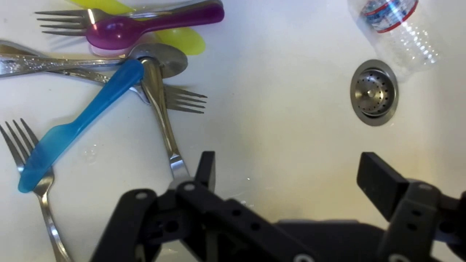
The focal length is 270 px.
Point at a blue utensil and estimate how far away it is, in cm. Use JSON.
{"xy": [60, 135], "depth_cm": 27.3}
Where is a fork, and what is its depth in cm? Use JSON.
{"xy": [42, 187], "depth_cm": 27.0}
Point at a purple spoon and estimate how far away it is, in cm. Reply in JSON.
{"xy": [114, 34], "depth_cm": 27.7}
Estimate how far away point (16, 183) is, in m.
0.26
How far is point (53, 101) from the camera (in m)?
0.27
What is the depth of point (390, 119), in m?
0.46
